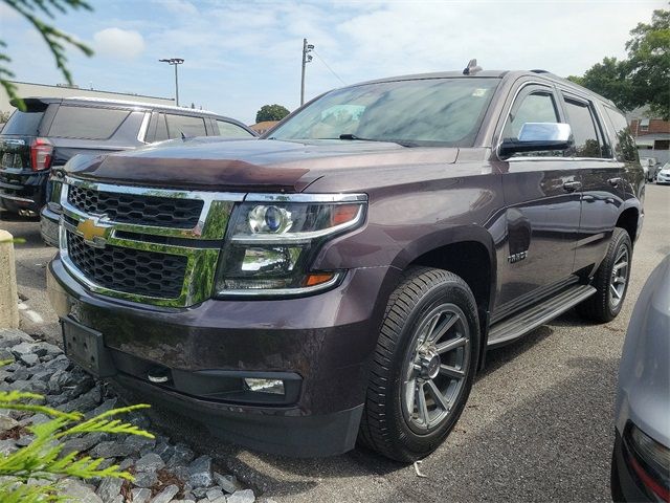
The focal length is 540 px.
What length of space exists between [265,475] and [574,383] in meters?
2.13

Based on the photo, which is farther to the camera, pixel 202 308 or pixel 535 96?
pixel 535 96

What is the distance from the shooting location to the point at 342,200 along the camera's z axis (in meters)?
2.03

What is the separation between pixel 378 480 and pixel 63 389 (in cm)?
184

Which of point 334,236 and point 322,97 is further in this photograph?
point 322,97

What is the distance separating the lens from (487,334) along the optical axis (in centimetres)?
285

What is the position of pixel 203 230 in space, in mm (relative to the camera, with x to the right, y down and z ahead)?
(-492, -80, 2008)

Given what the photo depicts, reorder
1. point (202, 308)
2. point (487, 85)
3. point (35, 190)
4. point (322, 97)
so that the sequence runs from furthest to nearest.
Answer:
point (35, 190), point (322, 97), point (487, 85), point (202, 308)

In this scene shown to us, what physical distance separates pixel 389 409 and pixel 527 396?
1.39m

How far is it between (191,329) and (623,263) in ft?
14.0

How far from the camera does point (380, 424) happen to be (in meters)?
2.21

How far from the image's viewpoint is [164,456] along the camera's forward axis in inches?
95.7

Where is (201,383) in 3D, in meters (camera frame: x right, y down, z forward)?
(-0.50, 0.49, 2.01)

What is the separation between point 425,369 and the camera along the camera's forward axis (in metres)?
2.44

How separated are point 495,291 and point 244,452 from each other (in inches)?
60.0

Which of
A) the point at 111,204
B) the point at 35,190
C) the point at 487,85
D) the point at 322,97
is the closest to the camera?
the point at 111,204

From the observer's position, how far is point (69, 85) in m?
1.20

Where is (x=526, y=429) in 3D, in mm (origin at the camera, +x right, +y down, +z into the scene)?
(1013, 940, 2842)

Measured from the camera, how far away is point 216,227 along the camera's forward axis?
6.55 feet

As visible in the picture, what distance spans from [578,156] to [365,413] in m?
2.71

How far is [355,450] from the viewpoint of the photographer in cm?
261

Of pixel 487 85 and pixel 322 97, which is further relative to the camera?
pixel 322 97

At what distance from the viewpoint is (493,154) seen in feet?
9.39
